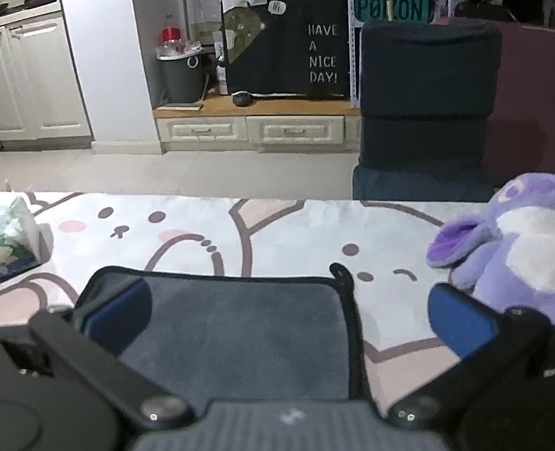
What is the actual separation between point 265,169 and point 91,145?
1122 mm

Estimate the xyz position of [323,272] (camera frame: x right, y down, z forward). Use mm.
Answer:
(50, 52, 471)

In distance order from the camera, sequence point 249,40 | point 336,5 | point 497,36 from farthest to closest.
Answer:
1. point 249,40
2. point 336,5
3. point 497,36

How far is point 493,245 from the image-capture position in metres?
0.408

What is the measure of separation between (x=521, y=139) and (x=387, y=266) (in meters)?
1.560

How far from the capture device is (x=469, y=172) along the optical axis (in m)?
1.160

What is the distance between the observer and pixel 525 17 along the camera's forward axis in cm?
149.9

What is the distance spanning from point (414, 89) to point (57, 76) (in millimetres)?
2012

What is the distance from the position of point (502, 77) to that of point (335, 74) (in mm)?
810

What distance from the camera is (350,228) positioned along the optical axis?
0.524 metres

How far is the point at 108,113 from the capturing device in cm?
220.6

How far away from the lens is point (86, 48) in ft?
6.440

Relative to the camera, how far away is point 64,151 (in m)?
2.451

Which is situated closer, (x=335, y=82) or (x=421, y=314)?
(x=421, y=314)

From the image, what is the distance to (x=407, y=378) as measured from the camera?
355 millimetres

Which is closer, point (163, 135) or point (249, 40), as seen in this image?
point (249, 40)

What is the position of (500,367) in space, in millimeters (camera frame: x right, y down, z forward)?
(39, 26, 67)

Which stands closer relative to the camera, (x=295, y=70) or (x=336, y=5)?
(x=336, y=5)

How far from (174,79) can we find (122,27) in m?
0.395

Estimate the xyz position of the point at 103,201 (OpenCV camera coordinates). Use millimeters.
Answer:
(-263, -32, 610)

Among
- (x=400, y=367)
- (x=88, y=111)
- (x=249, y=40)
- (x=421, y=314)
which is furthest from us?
(x=88, y=111)

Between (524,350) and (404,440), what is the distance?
0.036 meters

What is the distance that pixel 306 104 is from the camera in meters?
2.073
